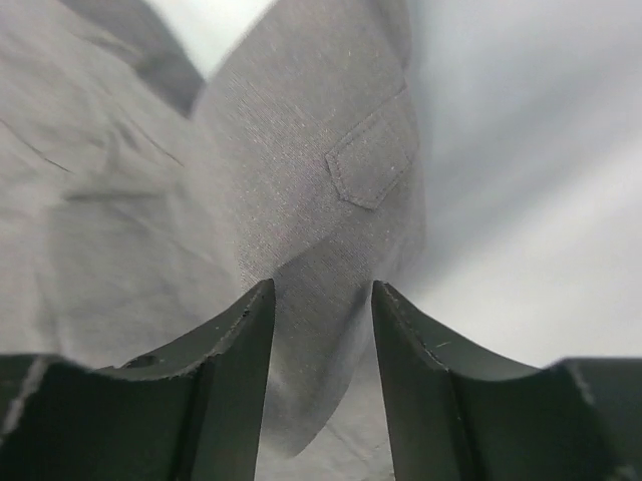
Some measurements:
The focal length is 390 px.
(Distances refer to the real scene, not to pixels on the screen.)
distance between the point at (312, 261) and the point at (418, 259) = 8 centimeters
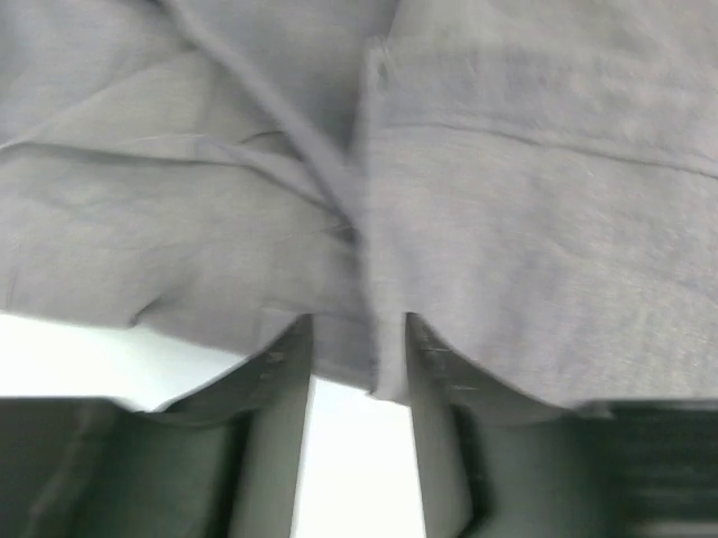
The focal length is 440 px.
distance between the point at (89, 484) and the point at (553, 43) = 21 centimeters
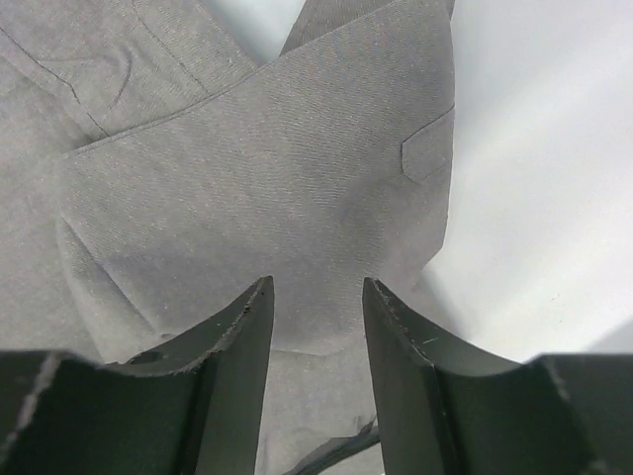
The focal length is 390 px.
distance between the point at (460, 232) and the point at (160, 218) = 19 centimeters
